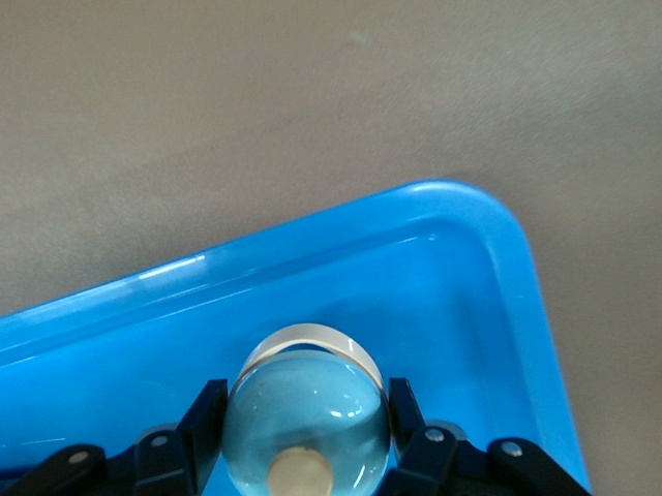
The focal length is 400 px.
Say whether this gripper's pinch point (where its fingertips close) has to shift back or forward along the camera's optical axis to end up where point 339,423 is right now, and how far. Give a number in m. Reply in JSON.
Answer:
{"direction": "back", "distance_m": 0.038}

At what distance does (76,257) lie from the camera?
185mm

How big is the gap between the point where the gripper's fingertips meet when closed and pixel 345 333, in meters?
0.033

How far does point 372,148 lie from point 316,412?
0.108 metres

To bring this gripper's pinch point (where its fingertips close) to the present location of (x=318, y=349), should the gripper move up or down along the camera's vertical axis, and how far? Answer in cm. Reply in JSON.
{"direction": "up", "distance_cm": 2.2}

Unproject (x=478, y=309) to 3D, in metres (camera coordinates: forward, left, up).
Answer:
(0.171, -0.062, -0.026)

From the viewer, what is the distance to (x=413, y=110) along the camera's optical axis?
16.9cm

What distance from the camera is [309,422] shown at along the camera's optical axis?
4.89 inches

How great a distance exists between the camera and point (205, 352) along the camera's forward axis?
0.188 metres

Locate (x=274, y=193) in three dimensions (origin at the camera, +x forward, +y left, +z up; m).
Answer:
(0.177, 0.026, 0.025)

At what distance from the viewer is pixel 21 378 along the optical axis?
19.4 centimetres

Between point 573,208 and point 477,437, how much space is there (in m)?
0.115

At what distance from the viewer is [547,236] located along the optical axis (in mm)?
175

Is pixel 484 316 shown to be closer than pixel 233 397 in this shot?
No

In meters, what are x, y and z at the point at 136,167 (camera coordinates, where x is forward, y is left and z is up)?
(0.177, 0.088, 0.036)

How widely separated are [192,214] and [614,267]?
0.190m

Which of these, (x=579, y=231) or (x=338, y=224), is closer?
(x=338, y=224)

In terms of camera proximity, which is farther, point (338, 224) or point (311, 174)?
point (311, 174)

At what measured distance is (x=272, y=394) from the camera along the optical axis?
0.420 ft

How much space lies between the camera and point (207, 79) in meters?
0.170

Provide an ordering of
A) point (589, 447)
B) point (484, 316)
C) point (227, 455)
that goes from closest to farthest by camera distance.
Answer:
1. point (227, 455)
2. point (484, 316)
3. point (589, 447)

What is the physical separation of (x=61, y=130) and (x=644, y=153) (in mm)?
253

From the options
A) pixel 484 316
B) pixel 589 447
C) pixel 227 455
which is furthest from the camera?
pixel 589 447

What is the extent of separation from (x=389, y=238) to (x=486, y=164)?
0.054 meters

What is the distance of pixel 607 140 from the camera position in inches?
6.61

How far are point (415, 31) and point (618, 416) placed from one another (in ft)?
0.654

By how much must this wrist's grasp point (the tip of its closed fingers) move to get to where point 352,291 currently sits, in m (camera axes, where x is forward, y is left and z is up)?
(0.016, -0.019, 0.041)
